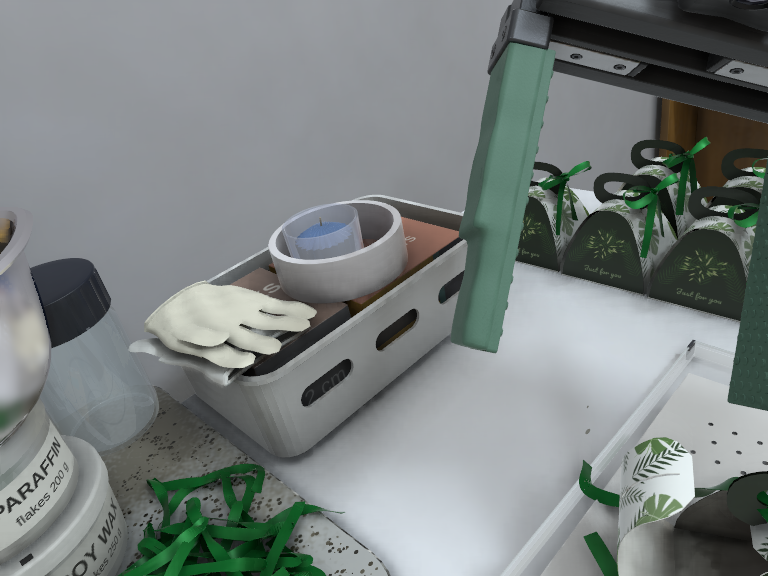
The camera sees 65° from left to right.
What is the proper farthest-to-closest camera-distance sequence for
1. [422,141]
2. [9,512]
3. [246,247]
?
[422,141] → [246,247] → [9,512]

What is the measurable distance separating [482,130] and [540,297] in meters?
0.282

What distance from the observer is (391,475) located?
344mm

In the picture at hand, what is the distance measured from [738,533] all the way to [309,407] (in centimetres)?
22.2

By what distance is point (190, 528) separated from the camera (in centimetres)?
30.5

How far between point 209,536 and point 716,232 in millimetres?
363

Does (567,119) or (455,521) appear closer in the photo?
(455,521)

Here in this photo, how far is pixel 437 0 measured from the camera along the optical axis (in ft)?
2.219

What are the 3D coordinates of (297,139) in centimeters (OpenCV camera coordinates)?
(-8.5, -14.6, 58.8)

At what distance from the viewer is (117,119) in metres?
0.464

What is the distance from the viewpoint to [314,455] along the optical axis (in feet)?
1.209

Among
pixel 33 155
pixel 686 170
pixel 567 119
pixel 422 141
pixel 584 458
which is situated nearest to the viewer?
pixel 584 458

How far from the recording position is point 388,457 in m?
0.356

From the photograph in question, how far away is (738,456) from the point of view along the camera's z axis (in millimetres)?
282

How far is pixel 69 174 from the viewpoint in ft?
1.474

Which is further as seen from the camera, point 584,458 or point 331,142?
point 331,142

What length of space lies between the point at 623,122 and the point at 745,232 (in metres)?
0.763

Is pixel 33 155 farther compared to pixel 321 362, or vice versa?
pixel 33 155

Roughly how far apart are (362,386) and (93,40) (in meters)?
0.319

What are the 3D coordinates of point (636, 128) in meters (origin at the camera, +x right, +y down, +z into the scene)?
(0.478, -0.302, 1.135)

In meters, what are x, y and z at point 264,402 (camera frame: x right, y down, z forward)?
(-0.068, 0.065, 0.339)

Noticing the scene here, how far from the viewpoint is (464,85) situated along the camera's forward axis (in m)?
0.747

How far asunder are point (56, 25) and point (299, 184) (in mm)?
247
